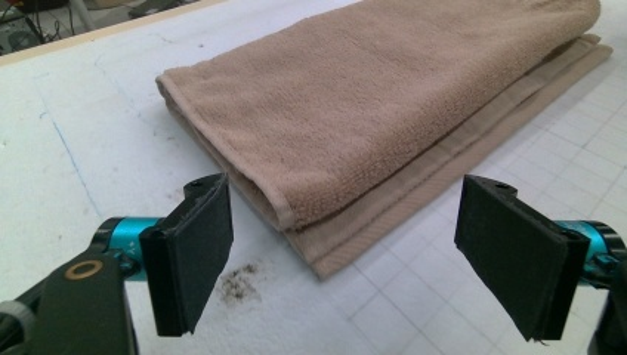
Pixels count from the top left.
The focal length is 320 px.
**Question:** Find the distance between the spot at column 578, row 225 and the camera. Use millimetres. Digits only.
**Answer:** 76

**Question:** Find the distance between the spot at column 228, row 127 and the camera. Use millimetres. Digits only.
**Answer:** 202

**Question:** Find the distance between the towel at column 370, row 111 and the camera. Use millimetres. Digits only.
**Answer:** 206

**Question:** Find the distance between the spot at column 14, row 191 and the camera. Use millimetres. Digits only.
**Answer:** 199

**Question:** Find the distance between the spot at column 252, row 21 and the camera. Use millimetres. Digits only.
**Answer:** 366

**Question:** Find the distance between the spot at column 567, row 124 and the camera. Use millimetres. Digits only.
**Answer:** 230

